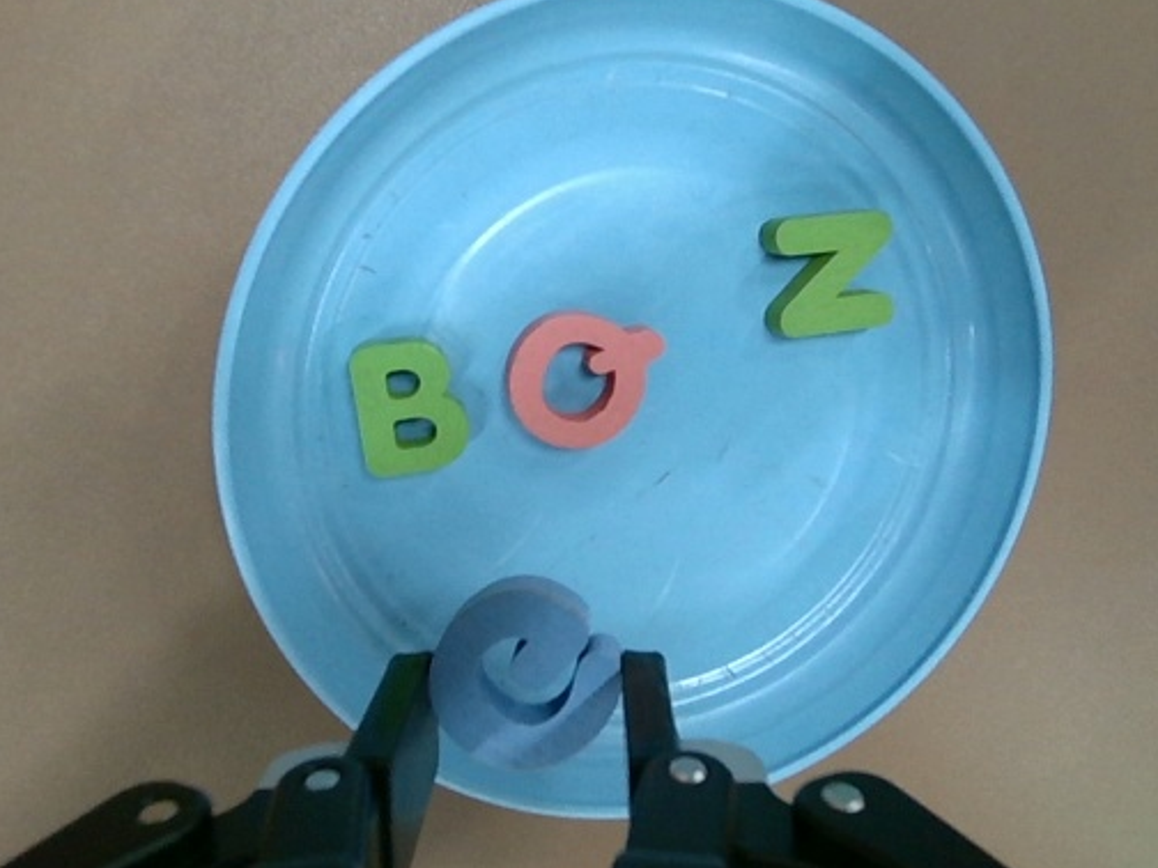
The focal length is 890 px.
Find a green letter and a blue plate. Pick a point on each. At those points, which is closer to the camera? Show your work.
Green letter: pixel (412, 421), depth ≈ 20.8 cm
Blue plate: pixel (796, 524), depth ≈ 23.7 cm
Depths: 20.8 < 23.7
Answer: green letter
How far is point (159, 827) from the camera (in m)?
0.104
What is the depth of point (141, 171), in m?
0.191
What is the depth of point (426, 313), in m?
0.206
